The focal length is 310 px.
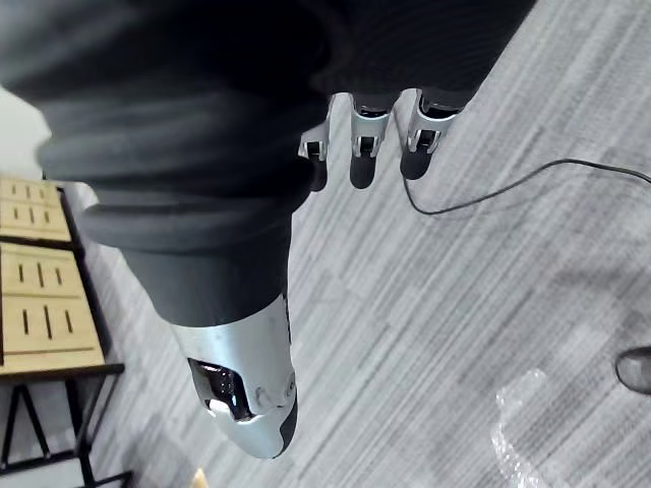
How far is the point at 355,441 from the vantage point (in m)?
0.692

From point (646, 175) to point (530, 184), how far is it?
0.158 m

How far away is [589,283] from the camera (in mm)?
511

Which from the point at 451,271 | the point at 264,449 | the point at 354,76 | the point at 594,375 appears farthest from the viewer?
the point at 451,271

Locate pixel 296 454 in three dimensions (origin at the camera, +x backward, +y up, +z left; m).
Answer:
(-0.787, -0.513, 0.052)

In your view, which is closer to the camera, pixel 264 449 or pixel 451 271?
pixel 264 449

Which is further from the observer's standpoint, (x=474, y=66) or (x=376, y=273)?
(x=376, y=273)

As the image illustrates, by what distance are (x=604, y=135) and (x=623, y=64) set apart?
12.4 cm

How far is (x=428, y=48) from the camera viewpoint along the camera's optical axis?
0.188 feet

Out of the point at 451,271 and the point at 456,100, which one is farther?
the point at 451,271

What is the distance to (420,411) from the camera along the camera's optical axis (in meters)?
0.620

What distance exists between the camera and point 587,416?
0.481 m

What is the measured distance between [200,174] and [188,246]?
16 mm

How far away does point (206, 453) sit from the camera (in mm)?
1001

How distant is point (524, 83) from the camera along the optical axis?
59.9 centimetres

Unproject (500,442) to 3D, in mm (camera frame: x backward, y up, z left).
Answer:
(-536, -330, -323)

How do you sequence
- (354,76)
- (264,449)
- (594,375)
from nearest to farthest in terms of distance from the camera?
1. (354,76)
2. (264,449)
3. (594,375)

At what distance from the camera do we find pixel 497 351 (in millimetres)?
566

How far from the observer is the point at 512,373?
1.797 feet

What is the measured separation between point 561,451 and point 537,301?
24.3 cm

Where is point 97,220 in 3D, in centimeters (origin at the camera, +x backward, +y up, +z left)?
(-6.1, 0.7, 4.4)

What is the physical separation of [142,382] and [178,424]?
1.045 feet

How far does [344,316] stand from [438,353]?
233mm
